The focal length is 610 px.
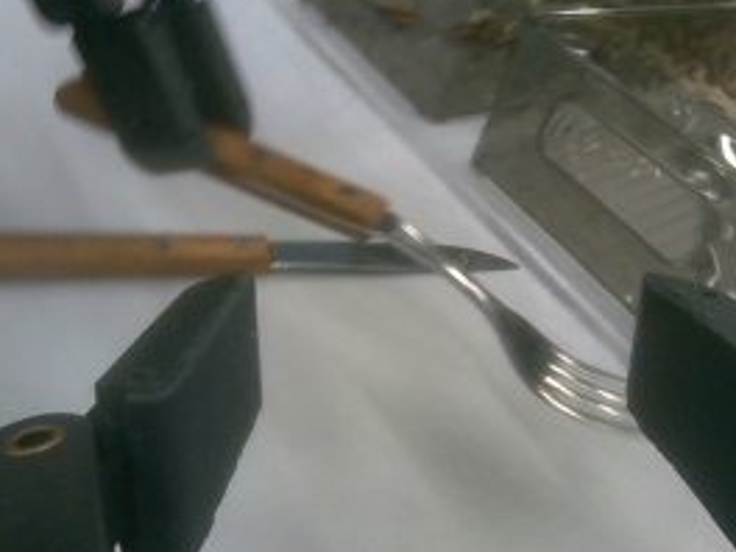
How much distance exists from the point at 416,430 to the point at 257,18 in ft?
0.899

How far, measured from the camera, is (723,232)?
21.1cm

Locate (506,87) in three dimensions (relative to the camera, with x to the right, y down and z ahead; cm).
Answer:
(6.3, -8.6, 27.3)

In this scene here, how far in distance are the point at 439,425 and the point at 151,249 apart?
0.111m

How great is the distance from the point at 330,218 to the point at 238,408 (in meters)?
0.068

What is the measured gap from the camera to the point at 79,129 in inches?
9.98

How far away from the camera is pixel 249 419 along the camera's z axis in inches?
3.84

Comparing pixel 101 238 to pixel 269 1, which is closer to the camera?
pixel 101 238

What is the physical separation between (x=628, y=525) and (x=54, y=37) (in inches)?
12.59

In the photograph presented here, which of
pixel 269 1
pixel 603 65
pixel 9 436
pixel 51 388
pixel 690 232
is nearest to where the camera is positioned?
pixel 9 436

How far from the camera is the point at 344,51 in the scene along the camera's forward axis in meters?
0.357

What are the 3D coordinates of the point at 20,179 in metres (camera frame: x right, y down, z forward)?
(-0.128, -0.036, 0.227)

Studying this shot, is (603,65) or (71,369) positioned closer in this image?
(71,369)

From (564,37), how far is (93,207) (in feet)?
0.724

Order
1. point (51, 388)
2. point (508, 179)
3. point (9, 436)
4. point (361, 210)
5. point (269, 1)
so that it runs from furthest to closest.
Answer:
point (269, 1), point (508, 179), point (51, 388), point (361, 210), point (9, 436)

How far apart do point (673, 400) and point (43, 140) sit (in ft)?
0.800

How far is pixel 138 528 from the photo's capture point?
0.070 m

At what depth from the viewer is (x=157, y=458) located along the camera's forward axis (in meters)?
0.067

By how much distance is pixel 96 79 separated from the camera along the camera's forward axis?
145 mm

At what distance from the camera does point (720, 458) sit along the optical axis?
7.8 cm

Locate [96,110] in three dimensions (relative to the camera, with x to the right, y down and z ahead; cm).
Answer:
(-7.3, -4.4, 16.4)

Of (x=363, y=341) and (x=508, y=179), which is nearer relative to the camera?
(x=363, y=341)

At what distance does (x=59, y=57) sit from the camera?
0.284 m
